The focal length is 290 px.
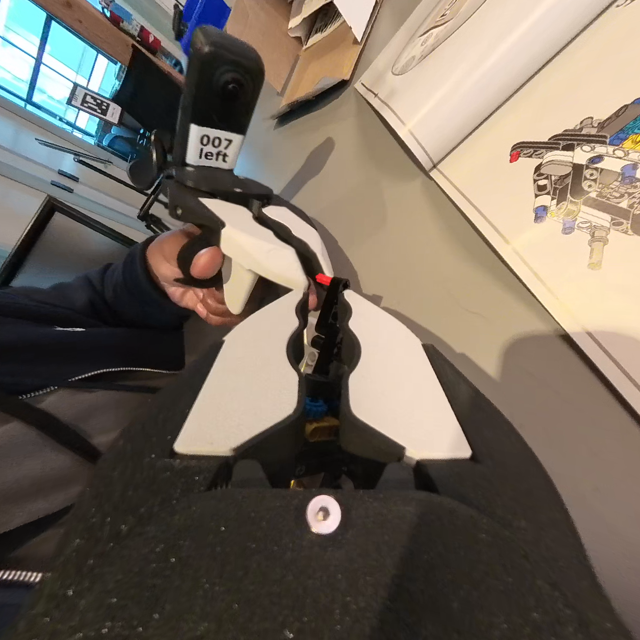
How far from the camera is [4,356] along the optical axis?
0.951 ft

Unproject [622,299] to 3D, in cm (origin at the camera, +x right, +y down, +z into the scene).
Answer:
(10.8, -0.7, 10.2)

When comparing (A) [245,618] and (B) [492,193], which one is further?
(B) [492,193]

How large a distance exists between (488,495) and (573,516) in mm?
78

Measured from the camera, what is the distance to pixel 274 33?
1.125 ft

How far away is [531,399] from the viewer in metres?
0.12

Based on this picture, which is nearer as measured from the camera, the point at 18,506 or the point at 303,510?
the point at 303,510

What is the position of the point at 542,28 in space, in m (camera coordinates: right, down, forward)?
(0.099, -0.130, 0.124)

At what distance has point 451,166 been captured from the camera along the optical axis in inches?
6.16

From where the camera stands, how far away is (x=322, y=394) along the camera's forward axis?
13.0 centimetres

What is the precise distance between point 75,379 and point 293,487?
319mm

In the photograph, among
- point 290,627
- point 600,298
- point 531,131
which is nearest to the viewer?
point 290,627

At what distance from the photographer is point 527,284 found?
0.390 ft

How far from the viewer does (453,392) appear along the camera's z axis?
0.08 m

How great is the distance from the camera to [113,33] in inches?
77.40

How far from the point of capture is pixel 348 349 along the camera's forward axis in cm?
10.2

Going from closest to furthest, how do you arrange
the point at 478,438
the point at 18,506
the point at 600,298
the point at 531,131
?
the point at 478,438, the point at 600,298, the point at 531,131, the point at 18,506

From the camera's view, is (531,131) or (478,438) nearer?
(478,438)

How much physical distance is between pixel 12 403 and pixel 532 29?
17.97 inches

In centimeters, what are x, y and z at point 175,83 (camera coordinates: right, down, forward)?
(-98.6, -162.1, 196.0)

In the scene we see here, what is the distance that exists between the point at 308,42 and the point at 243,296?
0.37 metres

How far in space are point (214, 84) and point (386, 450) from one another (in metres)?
0.23

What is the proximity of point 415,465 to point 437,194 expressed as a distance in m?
0.16
